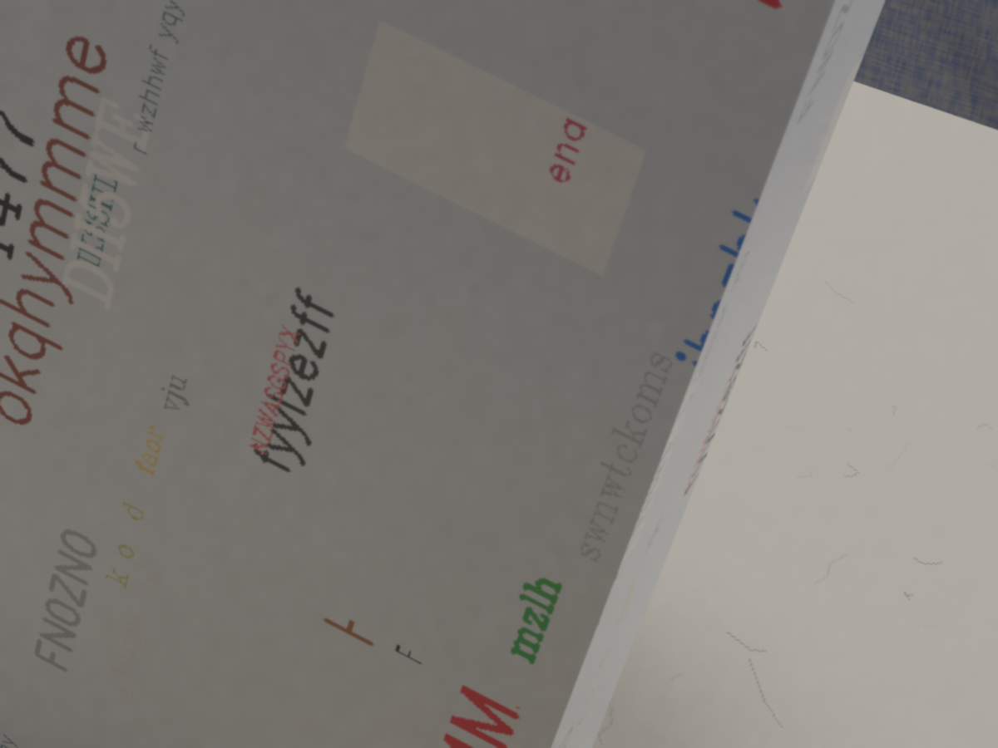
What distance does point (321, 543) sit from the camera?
0.675 m

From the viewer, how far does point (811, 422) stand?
894mm

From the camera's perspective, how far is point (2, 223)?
26.13 inches

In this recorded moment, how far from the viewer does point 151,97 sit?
24.84 inches

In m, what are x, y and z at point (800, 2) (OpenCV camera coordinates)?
(0.048, -0.059, 0.562)

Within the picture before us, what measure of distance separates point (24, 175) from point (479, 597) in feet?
0.377

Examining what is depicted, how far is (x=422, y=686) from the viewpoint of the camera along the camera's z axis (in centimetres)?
68.5

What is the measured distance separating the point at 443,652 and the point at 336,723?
1.41 inches

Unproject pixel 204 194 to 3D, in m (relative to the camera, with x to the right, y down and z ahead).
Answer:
(-0.053, -0.032, 0.638)

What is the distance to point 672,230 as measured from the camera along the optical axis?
598mm

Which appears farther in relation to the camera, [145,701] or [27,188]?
[145,701]

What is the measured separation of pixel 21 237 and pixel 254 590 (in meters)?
0.084

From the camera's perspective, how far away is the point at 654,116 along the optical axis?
587mm

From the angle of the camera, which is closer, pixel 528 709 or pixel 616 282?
pixel 616 282

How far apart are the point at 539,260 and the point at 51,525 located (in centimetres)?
14.1

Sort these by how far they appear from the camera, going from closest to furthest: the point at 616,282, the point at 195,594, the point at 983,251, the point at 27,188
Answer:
1. the point at 616,282
2. the point at 27,188
3. the point at 195,594
4. the point at 983,251

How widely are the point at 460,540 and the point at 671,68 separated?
11.9 cm

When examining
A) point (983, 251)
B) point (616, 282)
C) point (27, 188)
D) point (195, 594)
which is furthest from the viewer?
point (983, 251)

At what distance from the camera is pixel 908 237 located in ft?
3.143

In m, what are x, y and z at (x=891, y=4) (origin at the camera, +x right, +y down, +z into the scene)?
(0.265, -0.250, 2.406)

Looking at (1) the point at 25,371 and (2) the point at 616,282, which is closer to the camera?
(2) the point at 616,282

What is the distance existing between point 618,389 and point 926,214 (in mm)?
360

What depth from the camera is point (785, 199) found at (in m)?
0.619
